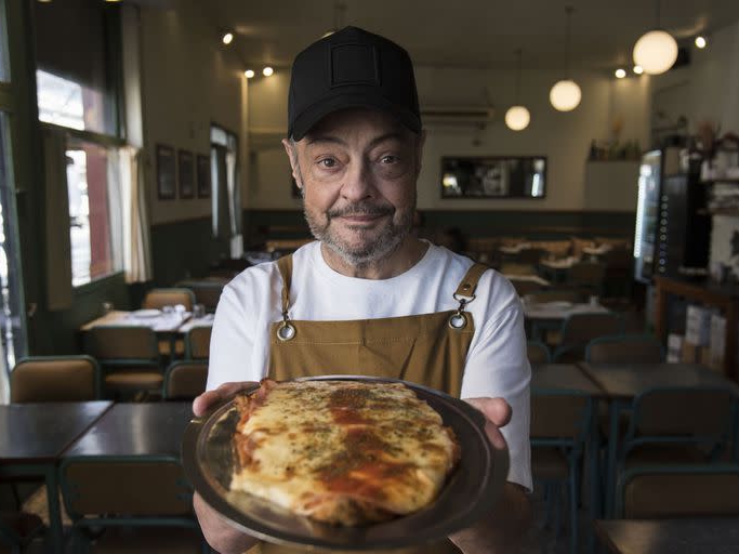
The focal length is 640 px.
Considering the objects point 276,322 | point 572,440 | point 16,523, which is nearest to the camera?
point 276,322

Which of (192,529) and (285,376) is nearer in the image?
(285,376)

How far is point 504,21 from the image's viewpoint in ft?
27.9

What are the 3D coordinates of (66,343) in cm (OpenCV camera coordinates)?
(-223, 49, 473)

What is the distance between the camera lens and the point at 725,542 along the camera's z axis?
1.88m

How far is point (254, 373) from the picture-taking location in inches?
49.1

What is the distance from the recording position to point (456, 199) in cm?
1257

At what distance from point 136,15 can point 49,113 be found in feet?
6.20

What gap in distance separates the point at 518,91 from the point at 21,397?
10.8m

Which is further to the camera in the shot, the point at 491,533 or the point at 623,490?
the point at 623,490

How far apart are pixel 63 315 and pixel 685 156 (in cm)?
776

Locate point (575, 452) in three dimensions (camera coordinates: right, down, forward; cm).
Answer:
(102, 87, 320)

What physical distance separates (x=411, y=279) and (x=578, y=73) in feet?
40.0

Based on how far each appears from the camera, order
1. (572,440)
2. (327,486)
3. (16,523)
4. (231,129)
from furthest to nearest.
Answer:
1. (231,129)
2. (572,440)
3. (16,523)
4. (327,486)

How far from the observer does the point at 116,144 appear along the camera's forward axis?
595cm

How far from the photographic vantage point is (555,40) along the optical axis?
31.5ft

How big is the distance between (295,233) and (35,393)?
922 centimetres

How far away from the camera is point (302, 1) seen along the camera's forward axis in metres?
7.63

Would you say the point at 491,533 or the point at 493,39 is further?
the point at 493,39

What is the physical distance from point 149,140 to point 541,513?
5.03 metres

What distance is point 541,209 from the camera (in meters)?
12.6

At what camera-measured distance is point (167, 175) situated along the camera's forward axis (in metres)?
7.06

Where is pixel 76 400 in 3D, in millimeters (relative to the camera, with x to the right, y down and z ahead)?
(-1586, 670, 3475)
